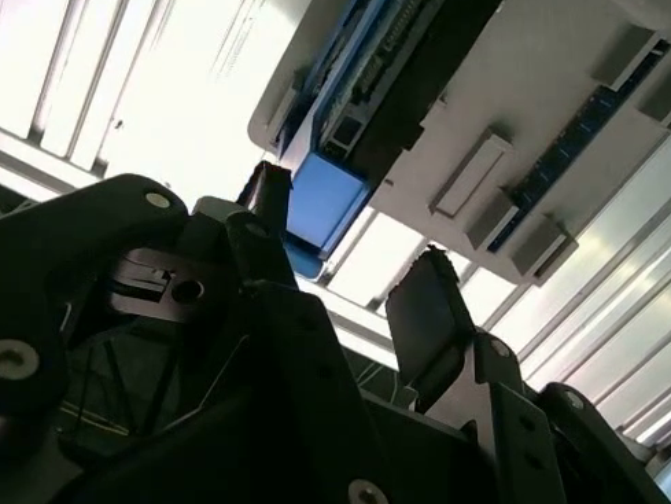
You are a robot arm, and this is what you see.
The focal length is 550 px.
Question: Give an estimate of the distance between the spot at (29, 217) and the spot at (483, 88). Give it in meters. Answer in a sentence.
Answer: The actual distance between the spot at (29, 217) and the spot at (483, 88) is close to 0.267 meters.

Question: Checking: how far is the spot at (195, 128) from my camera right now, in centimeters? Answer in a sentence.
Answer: In camera coordinates, the spot at (195, 128) has a depth of 31.7 centimeters.

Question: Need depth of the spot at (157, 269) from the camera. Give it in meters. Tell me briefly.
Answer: The depth of the spot at (157, 269) is 0.097 meters.

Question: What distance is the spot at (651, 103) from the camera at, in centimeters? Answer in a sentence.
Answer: Seen from the camera, the spot at (651, 103) lies at a depth of 30.2 centimeters.

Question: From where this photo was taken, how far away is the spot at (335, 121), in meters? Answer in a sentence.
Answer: The distance from the camera to the spot at (335, 121) is 0.160 meters.

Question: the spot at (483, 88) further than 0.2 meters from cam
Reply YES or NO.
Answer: YES.

